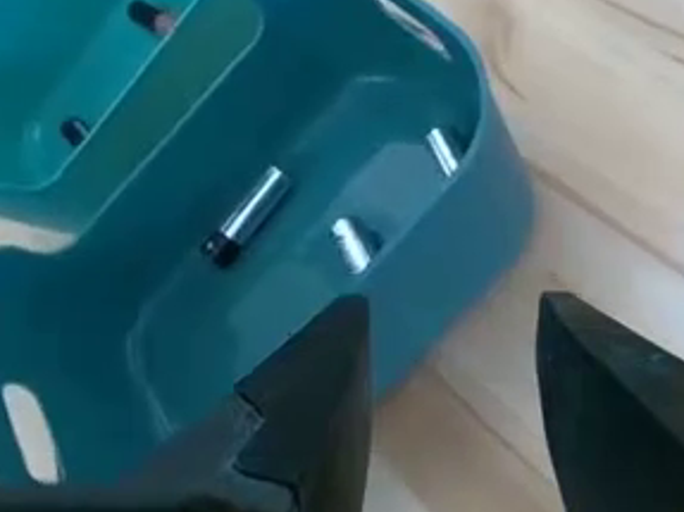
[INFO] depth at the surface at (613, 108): 268 mm
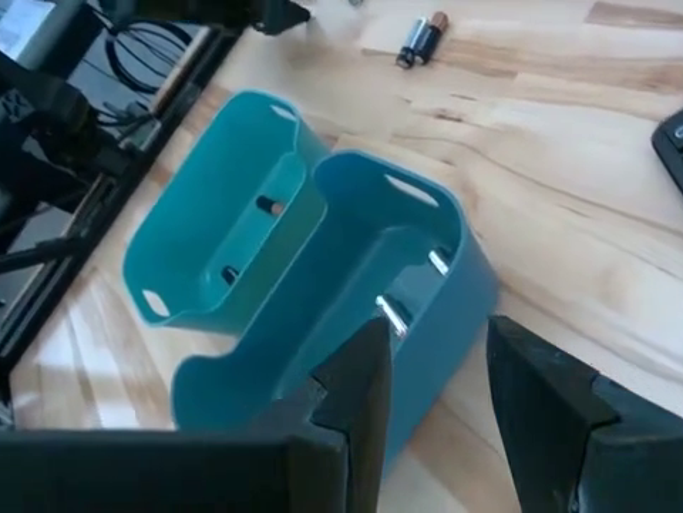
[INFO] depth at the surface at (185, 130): 711 mm
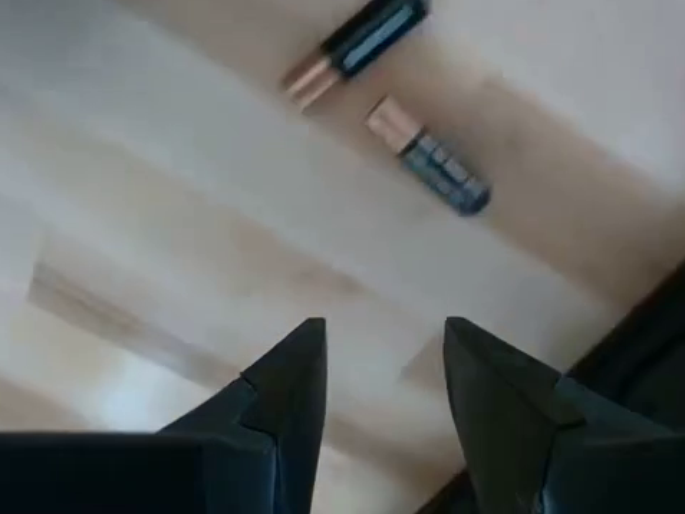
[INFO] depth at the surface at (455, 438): 212 mm
